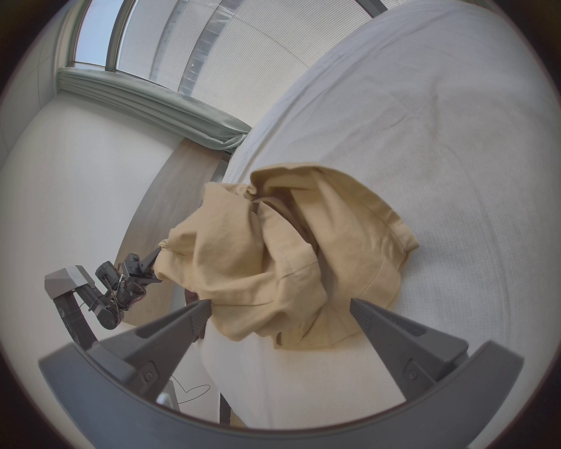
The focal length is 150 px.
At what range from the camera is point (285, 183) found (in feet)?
0.459

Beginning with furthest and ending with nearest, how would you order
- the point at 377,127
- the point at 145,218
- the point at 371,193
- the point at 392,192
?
1. the point at 145,218
2. the point at 377,127
3. the point at 392,192
4. the point at 371,193

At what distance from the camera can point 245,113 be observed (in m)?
1.073

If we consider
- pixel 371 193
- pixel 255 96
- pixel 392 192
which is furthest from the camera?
pixel 255 96

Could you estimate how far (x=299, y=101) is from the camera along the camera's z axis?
1.473 ft

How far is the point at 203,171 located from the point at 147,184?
1.463 ft

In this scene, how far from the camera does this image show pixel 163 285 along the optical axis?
2.304 ft

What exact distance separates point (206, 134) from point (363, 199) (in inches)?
54.29

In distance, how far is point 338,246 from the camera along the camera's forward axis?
10.5cm

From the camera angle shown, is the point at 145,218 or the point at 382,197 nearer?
the point at 382,197

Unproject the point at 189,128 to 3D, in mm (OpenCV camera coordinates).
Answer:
(-738, -787, 991)

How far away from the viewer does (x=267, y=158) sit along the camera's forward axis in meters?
0.452

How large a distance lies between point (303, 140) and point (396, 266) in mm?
303

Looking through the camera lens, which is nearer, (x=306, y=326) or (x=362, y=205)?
(x=362, y=205)

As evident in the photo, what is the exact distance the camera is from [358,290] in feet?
0.314

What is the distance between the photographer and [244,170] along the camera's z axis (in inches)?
23.59

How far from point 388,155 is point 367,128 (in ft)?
0.210

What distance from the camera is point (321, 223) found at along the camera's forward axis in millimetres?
117

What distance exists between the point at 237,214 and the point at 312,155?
206 millimetres

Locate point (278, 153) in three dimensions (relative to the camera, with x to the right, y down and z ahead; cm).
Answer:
(-0.6, -19.6, 39.4)

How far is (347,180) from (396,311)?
0.112 m

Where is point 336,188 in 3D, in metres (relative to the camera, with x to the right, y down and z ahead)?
(0.047, -0.030, 0.119)

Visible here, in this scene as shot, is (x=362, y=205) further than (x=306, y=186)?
No
